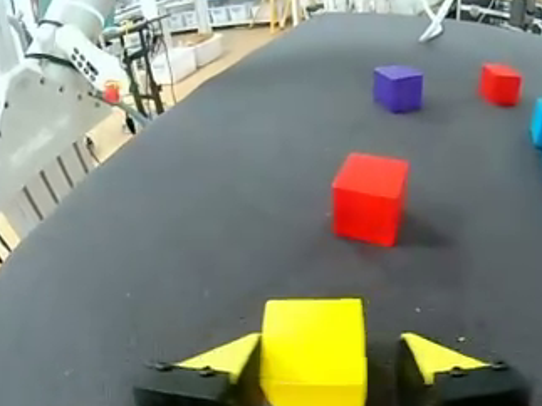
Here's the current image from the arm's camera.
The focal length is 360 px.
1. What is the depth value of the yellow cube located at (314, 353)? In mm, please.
89 mm
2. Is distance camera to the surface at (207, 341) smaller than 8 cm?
no
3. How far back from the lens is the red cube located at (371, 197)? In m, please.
0.146 m
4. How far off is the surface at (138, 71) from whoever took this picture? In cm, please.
162.4 cm
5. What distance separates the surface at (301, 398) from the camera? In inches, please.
3.5 in
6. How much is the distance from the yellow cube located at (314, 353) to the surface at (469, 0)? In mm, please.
3967 mm
